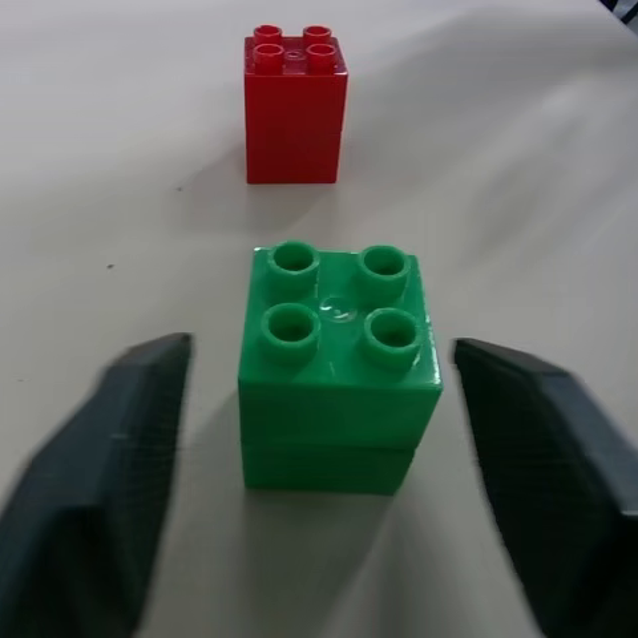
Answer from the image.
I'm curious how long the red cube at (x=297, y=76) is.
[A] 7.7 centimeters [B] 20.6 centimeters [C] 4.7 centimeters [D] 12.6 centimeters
[C] 4.7 centimeters
